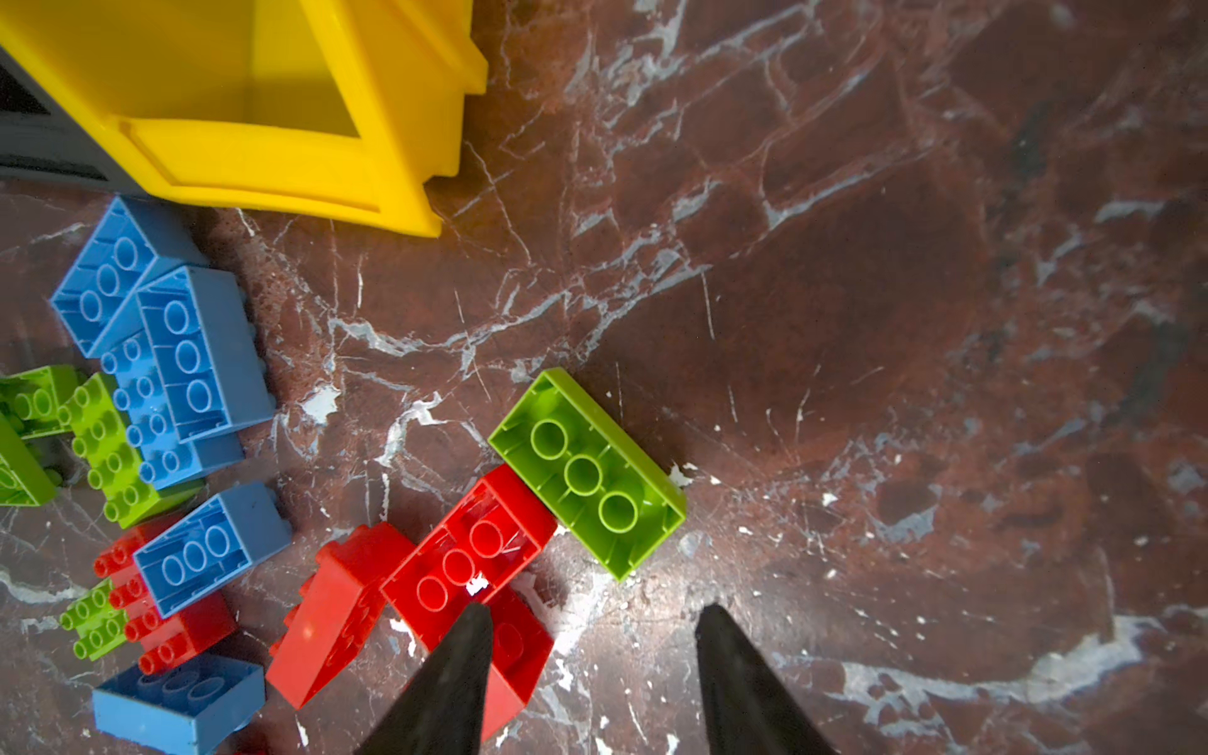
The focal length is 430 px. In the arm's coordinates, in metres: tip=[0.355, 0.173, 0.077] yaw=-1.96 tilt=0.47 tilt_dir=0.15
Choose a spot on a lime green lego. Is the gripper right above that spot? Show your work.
Lime green lego: at (585, 467)
Going straight down, the gripper lands at: (629, 530)
Gap right in the image ~ -0.016 m
Gap up in the image ~ 0.018 m
Image right, in the arm's axes = (cos(yaw), sin(yaw)) = (cos(-1.96), sin(-1.96)) = (-0.379, -0.925)
Image up, in the arm's axes = (-sin(yaw), cos(yaw)) = (0.925, -0.379)
Move = gap right * image right + gap up * image up = -0.016 * (-0.379, -0.925) + 0.018 * (0.925, -0.379) = (0.023, 0.008) m
Goal = tip + move = (0.355, 0.173) + (0.023, 0.008) = (0.378, 0.181) m
Distance to move = sqrt(0.023**2 + 0.008**2) = 0.024 m
Lined up (within 0.02 m)? 0.024 >= 0.02, so no
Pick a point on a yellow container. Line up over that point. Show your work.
Yellow container: at (291, 106)
Going straight down, the gripper lands at: (629, 530)
Gap right in the image ~ -0.144 m
Gap up in the image ~ 0.149 m
Image right, in the arm's axes = (cos(yaw), sin(yaw)) = (cos(-1.96), sin(-1.96)) = (-0.379, -0.925)
Image up, in the arm's axes = (-sin(yaw), cos(yaw)) = (0.925, -0.379)
Move = gap right * image right + gap up * image up = -0.144 * (-0.379, -0.925) + 0.149 * (0.925, -0.379) = (0.192, 0.077) m
Goal = tip + move = (0.355, 0.173) + (0.192, 0.077) = (0.547, 0.250) m
Distance to move = sqrt(0.192**2 + 0.077**2) = 0.207 m
Lined up already (within 0.02 m)? 0.207 >= 0.02, so no
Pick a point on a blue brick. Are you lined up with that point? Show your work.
Blue brick: at (140, 245)
Going straight down, the gripper lands at: (629, 530)
Gap right in the image ~ -0.210 m
Gap up in the image ~ 0.096 m
Image right, in the arm's axes = (cos(yaw), sin(yaw)) = (cos(-1.96), sin(-1.96)) = (-0.379, -0.925)
Image up, in the arm's axes = (-sin(yaw), cos(yaw)) = (0.925, -0.379)
Move = gap right * image right + gap up * image up = -0.210 * (-0.379, -0.925) + 0.096 * (0.925, -0.379) = (0.168, 0.158) m
Goal = tip + move = (0.355, 0.173) + (0.168, 0.158) = (0.523, 0.331) m
Distance to move = sqrt(0.168**2 + 0.158**2) = 0.231 m
Lined up (within 0.02 m)? 0.231 >= 0.02, so no
